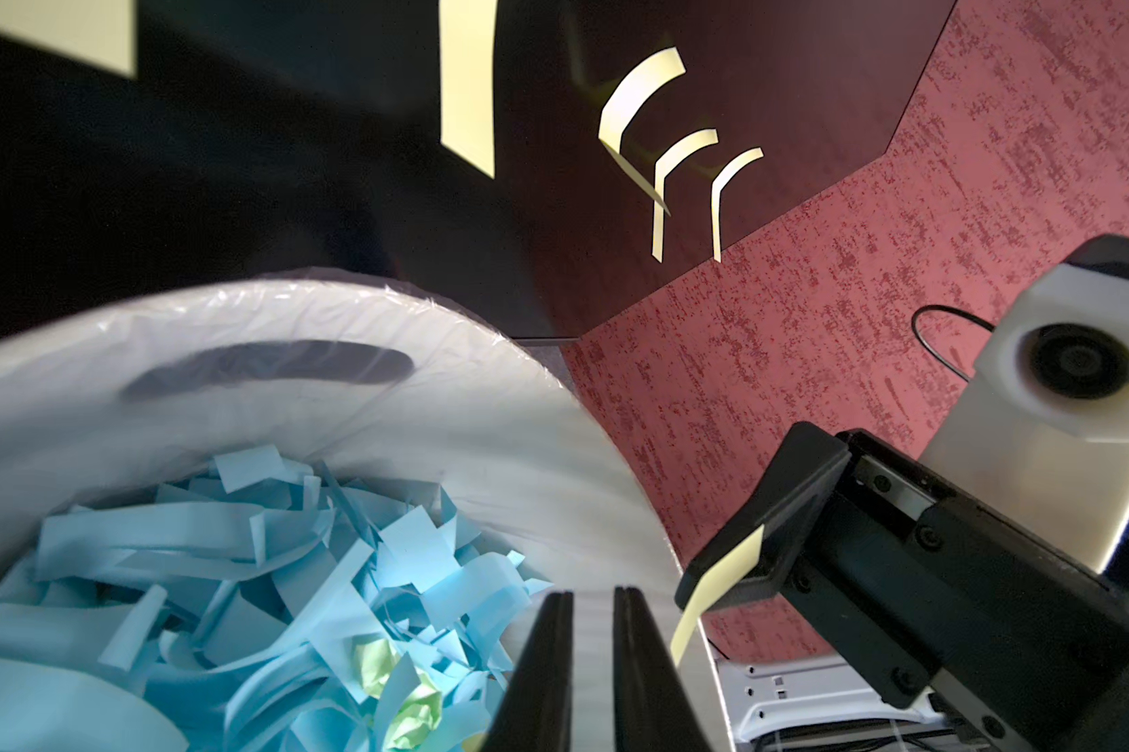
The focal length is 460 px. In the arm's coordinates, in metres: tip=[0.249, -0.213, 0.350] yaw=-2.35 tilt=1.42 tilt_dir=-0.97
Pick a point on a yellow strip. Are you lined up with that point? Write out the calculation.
Yellow strip: at (750, 156)
Where the gripper would land if lowered straight down: (301, 714)
Error right in the image ~ 0.059 m
Error up in the image ~ 0.245 m
Image right, in the arm's axes = (cos(yaw), sin(yaw)) = (cos(-2.35), sin(-2.35)) = (-0.703, -0.711)
Image up, in the arm's axes = (-sin(yaw), cos(yaw)) = (0.711, -0.703)
Move = error right * image right + error up * image up = 0.059 * (-0.703, -0.711) + 0.245 * (0.711, -0.703) = (0.133, -0.214) m
Target = tip + move = (0.249, -0.213) + (0.133, -0.214) = (0.382, -0.427) m
Distance to move = sqrt(0.133**2 + (-0.214)**2) = 0.252 m
Lined up (within 0.02 m)? 0.252 >= 0.02, so no
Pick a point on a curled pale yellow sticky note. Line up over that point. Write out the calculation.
Curled pale yellow sticky note: at (701, 139)
Where the gripper would land if lowered straight down: (301, 714)
Error right in the image ~ 0.015 m
Error up in the image ~ 0.202 m
Image right, in the arm's axes = (cos(yaw), sin(yaw)) = (cos(-2.35), sin(-2.35)) = (-0.703, -0.711)
Image up, in the arm's axes = (-sin(yaw), cos(yaw)) = (0.711, -0.703)
Move = error right * image right + error up * image up = 0.015 * (-0.703, -0.711) + 0.202 * (0.711, -0.703) = (0.133, -0.153) m
Target = tip + move = (0.249, -0.213) + (0.133, -0.153) = (0.382, -0.366) m
Distance to move = sqrt(0.133**2 + (-0.153)**2) = 0.203 m
Lined up before moving (within 0.02 m)? 0.203 >= 0.02, so no
